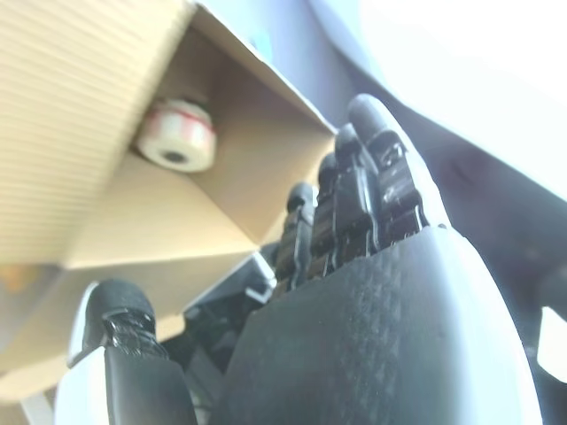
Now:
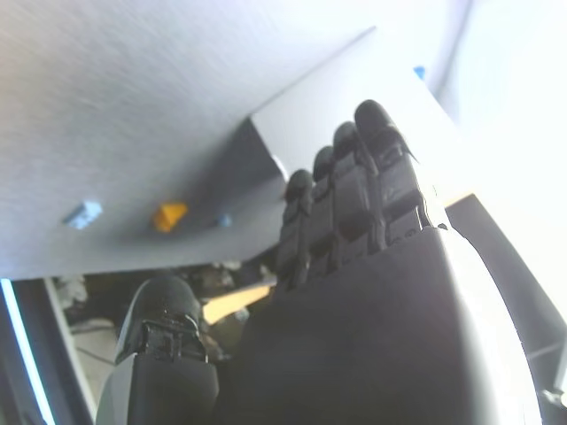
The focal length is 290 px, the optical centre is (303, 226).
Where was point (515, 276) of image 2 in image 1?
[521, 200]
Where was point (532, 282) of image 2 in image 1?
[546, 197]
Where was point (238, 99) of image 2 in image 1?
out of view
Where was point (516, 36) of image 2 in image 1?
out of view
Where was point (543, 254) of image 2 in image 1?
[539, 152]
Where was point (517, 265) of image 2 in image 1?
[518, 183]
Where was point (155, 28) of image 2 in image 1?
out of view
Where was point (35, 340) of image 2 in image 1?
out of view
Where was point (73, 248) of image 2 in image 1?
out of view
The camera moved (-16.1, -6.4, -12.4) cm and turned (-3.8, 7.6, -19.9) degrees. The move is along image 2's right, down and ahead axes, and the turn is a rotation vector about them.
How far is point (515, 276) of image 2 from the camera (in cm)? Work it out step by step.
Match in image 1: (521, 200)
Lens distortion: small
Without the rotation = (521, 200) rotated by (3.8, -7.6, 19.9) degrees = (466, 247)
Parallax in x = 466 - 515 = -49 px
Pixels from centre = 466 - 303 = 163 px
Depth = (focal length × move right - pixels from centre × move ahead) / parallax = (290 × (-16.1) - 163 × (-12.4)) / (-49) = (-4669 - (-2021.2)) / (-49) = -2647.8 / (-49) = 54.0 cm
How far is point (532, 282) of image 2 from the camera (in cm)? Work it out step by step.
Match in image 1: (546, 197)
Lens distortion: small
Without the rotation = (546, 197) rotated by (3.8, -7.6, 19.9) degrees = (486, 252)
Parallax in x = 486 - 532 = -46 px
Pixels from centre = 486 - 303 = 183 px
Depth = (focal length × move right - pixels from centre × move ahead) / parallax = (290 × (-16.1) - 183 × (-12.4)) / (-46) = (-4669 - (-2269.2)) / (-46) = -2399.8 / (-46) = 52.2 cm
